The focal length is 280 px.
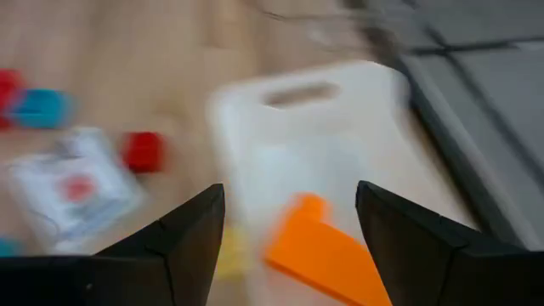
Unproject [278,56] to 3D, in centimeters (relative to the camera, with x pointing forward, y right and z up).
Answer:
(33.2, 0.9, 11.5)

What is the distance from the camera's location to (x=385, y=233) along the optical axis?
0.279ft

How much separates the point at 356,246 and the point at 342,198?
58mm

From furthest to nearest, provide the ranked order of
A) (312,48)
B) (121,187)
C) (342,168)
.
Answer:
(312,48) > (342,168) > (121,187)

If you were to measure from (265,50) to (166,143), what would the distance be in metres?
0.17

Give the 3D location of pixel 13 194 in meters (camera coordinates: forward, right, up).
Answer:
(0.237, -0.222, -0.036)

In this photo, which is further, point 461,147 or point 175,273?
point 461,147

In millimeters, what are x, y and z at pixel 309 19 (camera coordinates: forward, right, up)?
(371, 53, 180)

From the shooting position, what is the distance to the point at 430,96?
28.9 cm

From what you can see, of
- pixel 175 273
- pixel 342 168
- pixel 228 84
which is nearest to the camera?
pixel 175 273

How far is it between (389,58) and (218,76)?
20.2 cm

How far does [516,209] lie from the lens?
0.783 ft

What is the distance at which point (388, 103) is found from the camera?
23.4cm

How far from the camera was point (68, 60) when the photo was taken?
326 millimetres

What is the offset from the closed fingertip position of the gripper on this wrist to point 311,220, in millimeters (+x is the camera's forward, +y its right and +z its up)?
(82, 18, -28)

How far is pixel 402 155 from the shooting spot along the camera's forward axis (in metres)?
0.23

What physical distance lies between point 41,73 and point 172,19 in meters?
0.17

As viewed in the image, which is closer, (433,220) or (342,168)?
(433,220)

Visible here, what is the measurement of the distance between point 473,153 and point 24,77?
0.48 meters

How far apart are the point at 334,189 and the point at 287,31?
0.22 meters

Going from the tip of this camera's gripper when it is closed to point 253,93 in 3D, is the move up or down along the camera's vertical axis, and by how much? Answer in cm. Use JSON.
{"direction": "up", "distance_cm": 8.1}

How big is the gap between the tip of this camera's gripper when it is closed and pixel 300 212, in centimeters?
8.8

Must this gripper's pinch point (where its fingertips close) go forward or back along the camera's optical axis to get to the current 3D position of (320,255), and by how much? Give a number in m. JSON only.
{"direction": "forward", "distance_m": 0.070}

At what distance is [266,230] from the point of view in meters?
0.22

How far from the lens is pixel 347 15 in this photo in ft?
1.24

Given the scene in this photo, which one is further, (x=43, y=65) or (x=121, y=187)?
(x=43, y=65)

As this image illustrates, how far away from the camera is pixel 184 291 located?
0.07 meters
